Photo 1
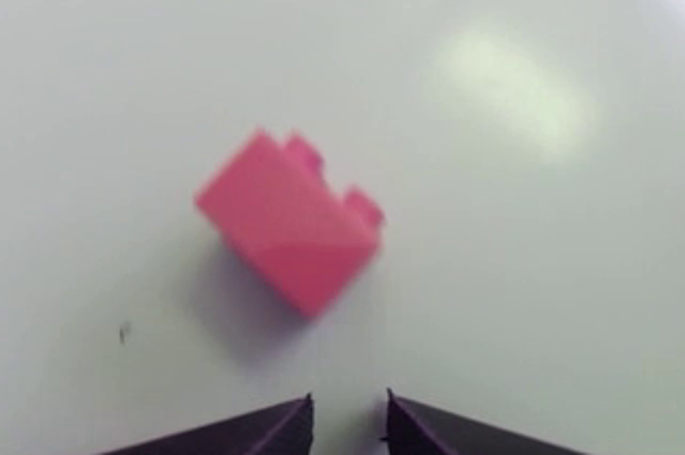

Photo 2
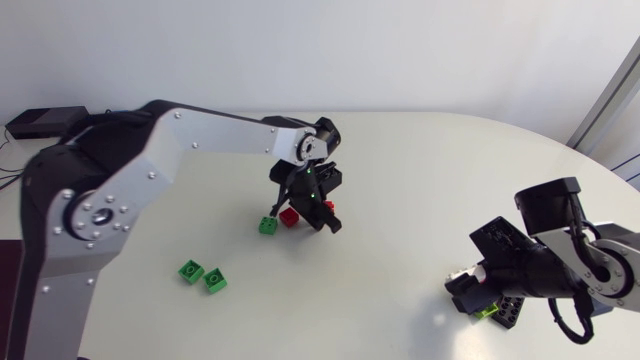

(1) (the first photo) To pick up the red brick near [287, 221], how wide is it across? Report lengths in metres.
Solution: 0.021
